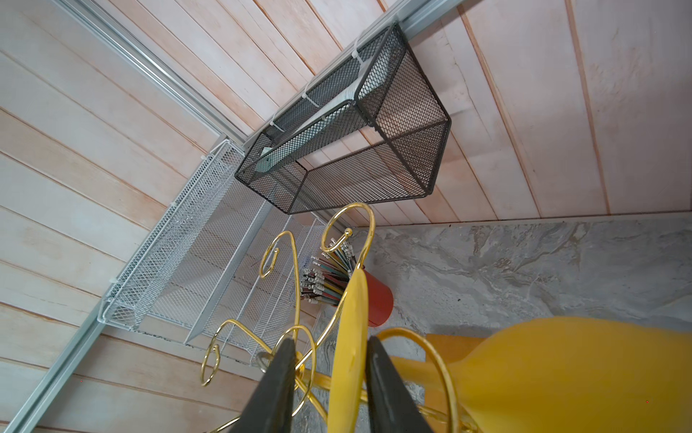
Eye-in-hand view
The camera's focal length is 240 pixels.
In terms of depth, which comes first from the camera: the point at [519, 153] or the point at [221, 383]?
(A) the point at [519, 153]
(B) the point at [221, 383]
A
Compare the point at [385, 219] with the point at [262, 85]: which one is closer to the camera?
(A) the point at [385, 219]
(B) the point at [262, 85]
B
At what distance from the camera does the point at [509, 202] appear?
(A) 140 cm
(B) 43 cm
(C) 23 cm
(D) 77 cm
B
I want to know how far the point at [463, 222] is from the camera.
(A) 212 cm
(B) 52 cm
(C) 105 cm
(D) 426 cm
B
